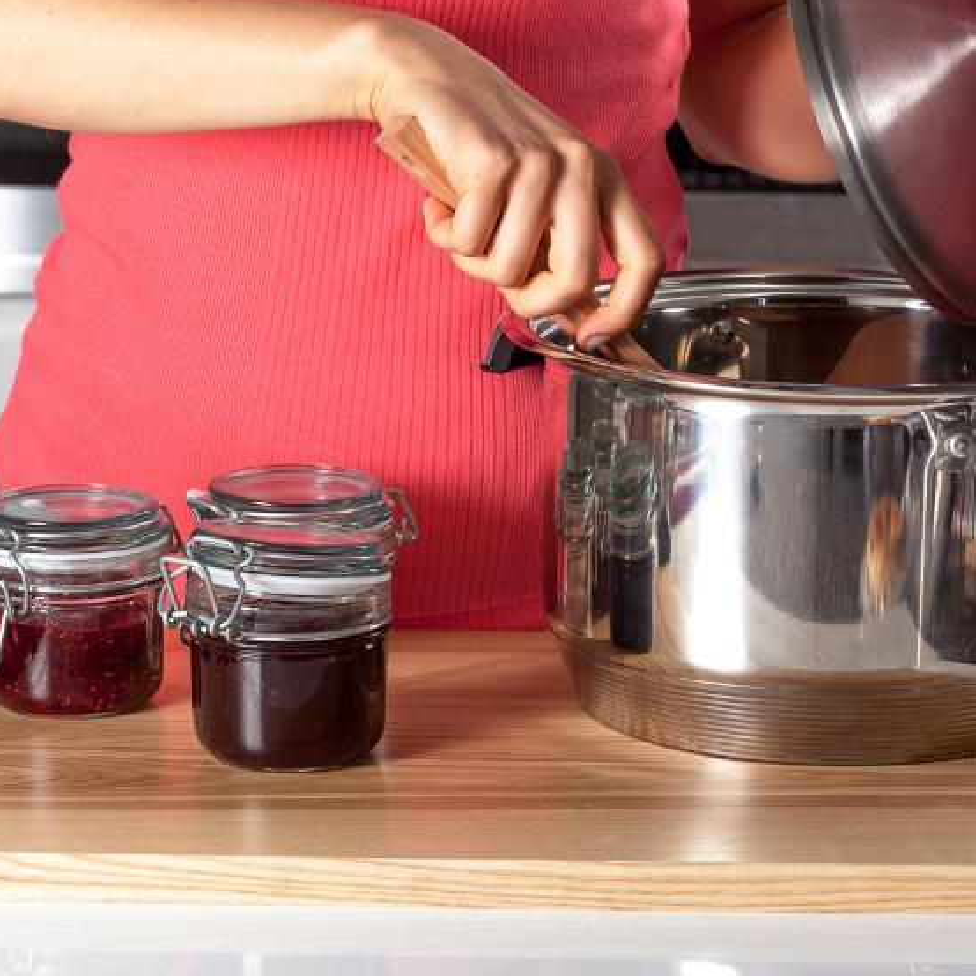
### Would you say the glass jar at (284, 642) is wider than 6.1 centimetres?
Yep.

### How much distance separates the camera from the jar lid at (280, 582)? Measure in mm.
911 millimetres.

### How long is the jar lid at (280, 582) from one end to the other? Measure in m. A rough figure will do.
0.09 metres.

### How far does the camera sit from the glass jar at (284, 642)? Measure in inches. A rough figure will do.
36 inches.

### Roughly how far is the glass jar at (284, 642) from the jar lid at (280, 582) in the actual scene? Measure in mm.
25 millimetres.

